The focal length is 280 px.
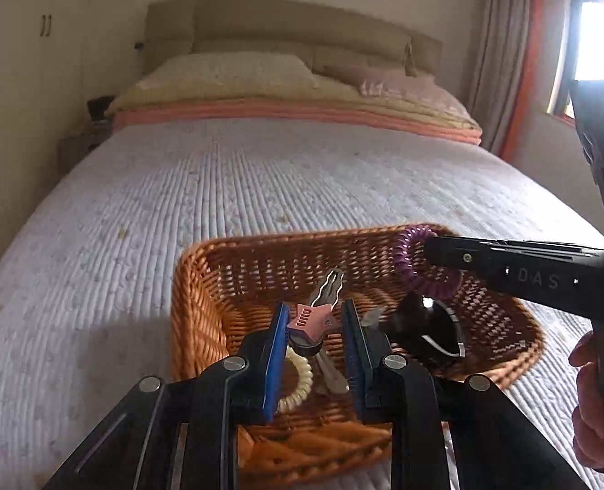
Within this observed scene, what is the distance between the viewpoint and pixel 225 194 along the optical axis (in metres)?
0.425

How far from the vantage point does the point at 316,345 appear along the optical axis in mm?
114

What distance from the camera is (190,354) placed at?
14.1 centimetres

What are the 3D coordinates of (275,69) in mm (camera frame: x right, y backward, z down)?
(-112, -928, -682)

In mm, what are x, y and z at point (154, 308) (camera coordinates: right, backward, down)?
(-140, -233, 60)

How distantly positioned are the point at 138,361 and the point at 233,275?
114mm

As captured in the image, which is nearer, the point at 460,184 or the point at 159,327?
the point at 159,327

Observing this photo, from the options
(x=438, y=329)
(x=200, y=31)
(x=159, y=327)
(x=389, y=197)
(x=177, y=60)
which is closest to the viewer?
(x=438, y=329)

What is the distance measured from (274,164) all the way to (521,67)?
194.7cm

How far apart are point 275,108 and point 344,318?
0.974 metres

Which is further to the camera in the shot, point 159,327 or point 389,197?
point 389,197

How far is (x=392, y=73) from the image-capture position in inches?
44.42

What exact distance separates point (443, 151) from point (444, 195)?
48.7cm

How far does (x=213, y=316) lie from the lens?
215mm

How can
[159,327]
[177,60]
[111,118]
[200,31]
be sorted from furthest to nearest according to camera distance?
[200,31] → [177,60] → [111,118] → [159,327]

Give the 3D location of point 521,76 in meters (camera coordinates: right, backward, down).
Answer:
(1.481, -1.194, -1.156)

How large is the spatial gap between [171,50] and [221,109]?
72.6 centimetres

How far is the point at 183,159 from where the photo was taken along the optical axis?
1.760 feet

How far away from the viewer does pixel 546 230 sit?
0.495 m

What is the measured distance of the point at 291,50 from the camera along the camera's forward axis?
1.245m

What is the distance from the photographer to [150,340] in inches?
8.12

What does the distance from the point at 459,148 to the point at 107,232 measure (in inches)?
49.73

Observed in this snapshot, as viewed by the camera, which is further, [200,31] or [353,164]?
[200,31]
